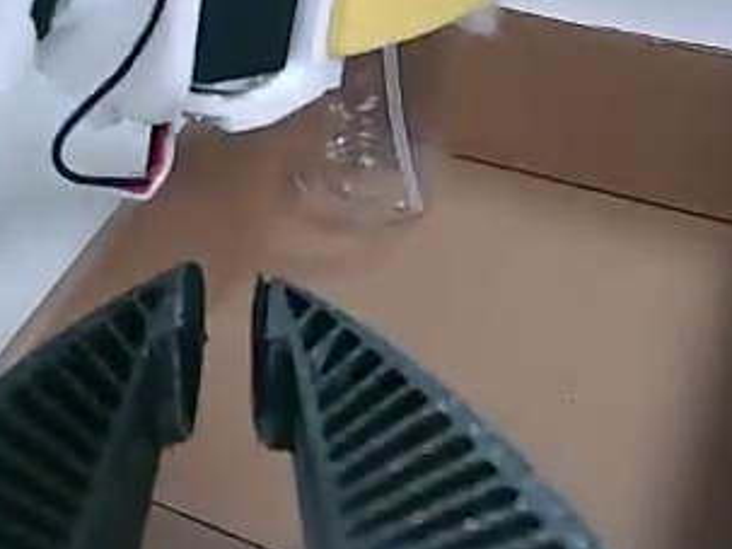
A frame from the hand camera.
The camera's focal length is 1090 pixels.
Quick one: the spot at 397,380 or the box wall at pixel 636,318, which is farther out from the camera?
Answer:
box wall at pixel 636,318
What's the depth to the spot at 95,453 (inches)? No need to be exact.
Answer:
4
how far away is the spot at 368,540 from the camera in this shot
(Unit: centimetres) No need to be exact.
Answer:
9
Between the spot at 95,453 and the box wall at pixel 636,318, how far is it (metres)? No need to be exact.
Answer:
0.21
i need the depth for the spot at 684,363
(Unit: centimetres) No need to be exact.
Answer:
28
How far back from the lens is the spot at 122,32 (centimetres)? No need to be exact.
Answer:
17
